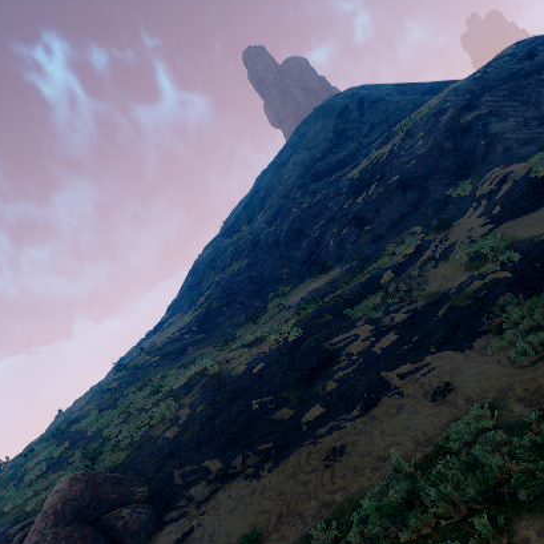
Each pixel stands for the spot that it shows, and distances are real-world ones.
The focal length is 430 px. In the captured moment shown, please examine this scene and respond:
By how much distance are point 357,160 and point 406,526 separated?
101ft

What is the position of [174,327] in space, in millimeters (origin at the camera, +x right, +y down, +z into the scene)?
(-7029, 4214, 30950)

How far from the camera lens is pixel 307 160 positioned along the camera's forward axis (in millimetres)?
38064

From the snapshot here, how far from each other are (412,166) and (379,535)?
19430mm

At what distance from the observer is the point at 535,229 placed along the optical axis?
1230cm

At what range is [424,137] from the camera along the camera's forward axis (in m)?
23.2

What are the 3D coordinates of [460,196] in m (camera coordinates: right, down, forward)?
(7.91, -3.07, 18.02)

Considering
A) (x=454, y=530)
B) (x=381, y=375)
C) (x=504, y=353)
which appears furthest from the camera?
(x=381, y=375)

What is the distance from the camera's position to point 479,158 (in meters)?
19.3

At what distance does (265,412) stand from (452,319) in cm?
594

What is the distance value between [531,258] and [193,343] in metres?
19.1

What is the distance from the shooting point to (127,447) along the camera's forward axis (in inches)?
608

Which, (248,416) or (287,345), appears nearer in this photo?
(248,416)

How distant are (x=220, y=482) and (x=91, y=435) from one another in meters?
10.8

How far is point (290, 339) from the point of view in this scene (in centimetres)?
1472

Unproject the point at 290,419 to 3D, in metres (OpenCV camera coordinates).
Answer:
(0.52, 4.14, 11.41)

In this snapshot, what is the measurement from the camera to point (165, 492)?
11.5 meters

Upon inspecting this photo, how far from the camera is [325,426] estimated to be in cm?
1054

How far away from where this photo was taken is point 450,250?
48.5 feet

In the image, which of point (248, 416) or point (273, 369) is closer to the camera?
point (248, 416)

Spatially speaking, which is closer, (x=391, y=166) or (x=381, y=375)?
(x=381, y=375)

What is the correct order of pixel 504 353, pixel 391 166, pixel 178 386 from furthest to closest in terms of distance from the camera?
pixel 391 166, pixel 178 386, pixel 504 353

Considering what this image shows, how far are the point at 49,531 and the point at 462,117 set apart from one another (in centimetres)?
2408
